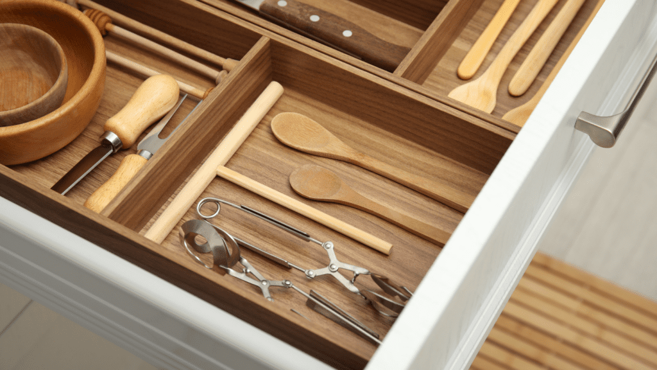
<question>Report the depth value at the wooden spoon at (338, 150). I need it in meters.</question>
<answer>around 0.739 meters</answer>
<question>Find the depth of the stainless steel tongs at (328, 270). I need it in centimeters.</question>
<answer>around 66.8 centimeters</answer>
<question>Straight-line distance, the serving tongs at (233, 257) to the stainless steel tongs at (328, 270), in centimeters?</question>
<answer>around 7.8 centimeters</answer>
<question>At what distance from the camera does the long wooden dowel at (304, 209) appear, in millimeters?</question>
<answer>around 704 millimeters</answer>
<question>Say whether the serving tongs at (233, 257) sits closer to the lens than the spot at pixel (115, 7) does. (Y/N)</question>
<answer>Y</answer>
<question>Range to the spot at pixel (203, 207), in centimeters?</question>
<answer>around 71.5 centimeters</answer>
